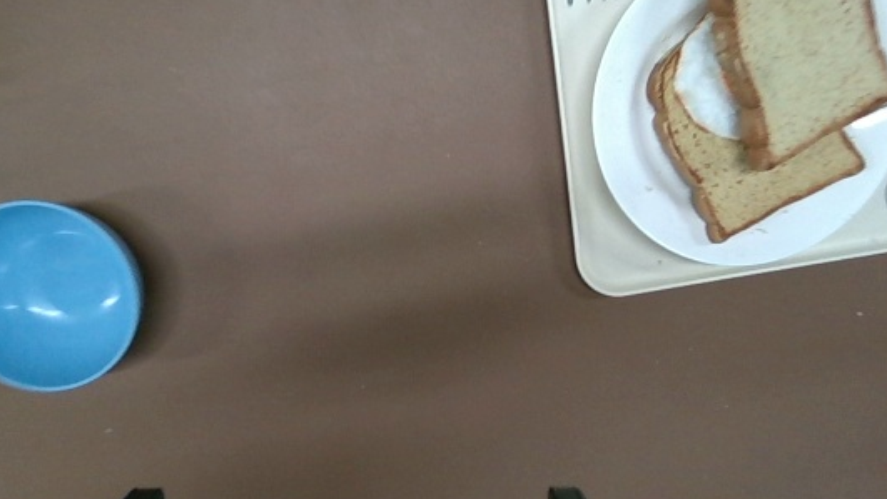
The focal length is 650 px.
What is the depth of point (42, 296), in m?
0.481
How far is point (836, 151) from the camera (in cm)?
45.2
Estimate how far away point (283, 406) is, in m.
0.518
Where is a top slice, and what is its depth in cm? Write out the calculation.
Pixel: (800, 57)
Edge pixels: (720, 59), (873, 15)
Size in the image = sqrt((873 - 720)**2 + (59 - 15)**2) = 159 px
True size ~ 10.8 cm
Distance from the camera = focal length * true size / size in the image = 650 * 10.8 / 159 = 44.2 cm
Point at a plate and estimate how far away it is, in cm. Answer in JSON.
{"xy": [645, 182], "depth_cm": 49.0}
